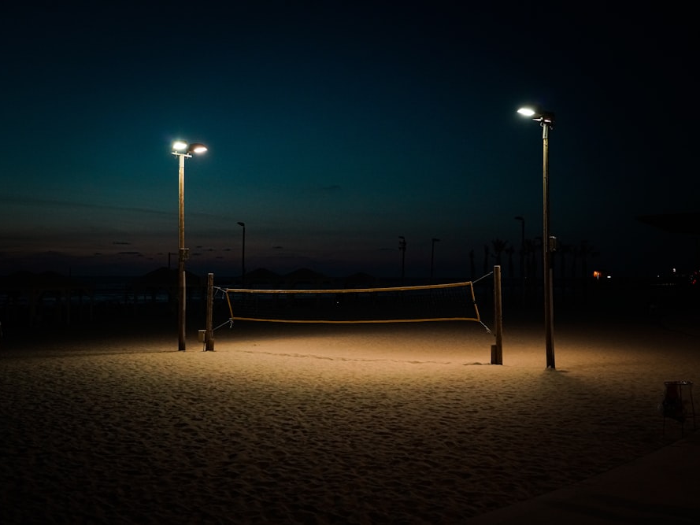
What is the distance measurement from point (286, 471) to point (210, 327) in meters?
10.6

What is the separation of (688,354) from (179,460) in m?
12.8

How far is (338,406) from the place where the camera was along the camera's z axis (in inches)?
331

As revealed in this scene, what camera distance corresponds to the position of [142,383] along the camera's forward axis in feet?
33.8

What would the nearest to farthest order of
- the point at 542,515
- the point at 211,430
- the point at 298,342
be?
the point at 542,515
the point at 211,430
the point at 298,342

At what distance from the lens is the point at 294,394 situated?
9328 mm

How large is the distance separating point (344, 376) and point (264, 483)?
6.03m

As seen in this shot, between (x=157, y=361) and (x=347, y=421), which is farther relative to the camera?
(x=157, y=361)

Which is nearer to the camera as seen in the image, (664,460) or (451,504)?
(451,504)

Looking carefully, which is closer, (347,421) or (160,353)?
(347,421)

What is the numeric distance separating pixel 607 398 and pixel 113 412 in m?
7.08

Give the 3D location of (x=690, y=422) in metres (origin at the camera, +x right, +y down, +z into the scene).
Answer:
(4.15, 1.96, 7.31)

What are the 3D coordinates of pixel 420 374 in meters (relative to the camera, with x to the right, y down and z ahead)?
(1.33, 2.14, 11.30)

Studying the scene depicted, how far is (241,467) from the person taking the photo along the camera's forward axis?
221 inches

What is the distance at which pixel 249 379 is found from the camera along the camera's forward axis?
424 inches

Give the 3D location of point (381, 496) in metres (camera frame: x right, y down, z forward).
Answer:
(0.25, 1.90, 4.80)

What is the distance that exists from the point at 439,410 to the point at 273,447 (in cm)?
268

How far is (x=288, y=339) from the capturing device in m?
19.3

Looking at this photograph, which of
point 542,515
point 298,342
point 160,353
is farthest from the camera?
point 298,342

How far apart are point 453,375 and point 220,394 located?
434 centimetres

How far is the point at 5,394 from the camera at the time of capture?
9.31 m

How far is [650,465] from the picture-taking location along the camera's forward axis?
5286mm

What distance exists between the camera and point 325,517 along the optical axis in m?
4.36
